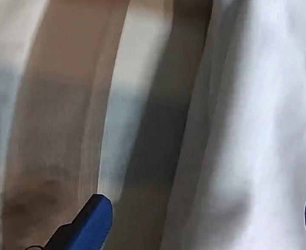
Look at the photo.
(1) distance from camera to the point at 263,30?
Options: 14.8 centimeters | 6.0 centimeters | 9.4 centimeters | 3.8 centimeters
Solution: 14.8 centimeters
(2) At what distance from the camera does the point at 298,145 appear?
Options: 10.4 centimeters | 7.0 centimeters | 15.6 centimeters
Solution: 15.6 centimeters
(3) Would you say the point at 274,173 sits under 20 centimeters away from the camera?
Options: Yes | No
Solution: Yes
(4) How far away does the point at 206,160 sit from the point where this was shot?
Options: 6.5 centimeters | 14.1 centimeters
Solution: 14.1 centimeters
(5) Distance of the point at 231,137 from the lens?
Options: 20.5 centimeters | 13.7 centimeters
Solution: 13.7 centimeters
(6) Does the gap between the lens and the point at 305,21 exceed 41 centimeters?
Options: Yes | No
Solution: No
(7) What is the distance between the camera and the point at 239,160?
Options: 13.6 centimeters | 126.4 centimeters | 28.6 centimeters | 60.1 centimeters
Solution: 13.6 centimeters
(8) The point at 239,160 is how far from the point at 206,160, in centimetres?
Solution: 1.8 centimeters
